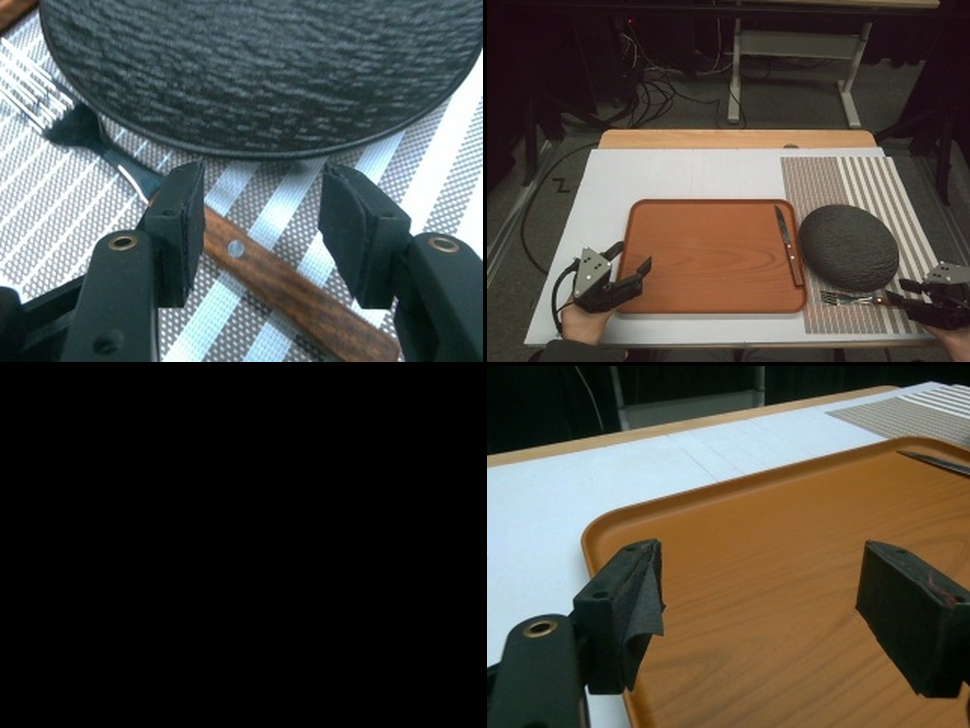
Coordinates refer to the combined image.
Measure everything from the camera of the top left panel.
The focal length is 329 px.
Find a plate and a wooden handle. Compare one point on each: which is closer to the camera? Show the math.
Plate: at (257, 68), depth ≈ 14.9 cm
Wooden handle: at (272, 272), depth ≈ 12.0 cm
Depths: 12.0 < 14.9
Closer: wooden handle
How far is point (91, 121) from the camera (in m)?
0.15
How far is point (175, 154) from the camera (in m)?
0.14
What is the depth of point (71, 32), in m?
0.15
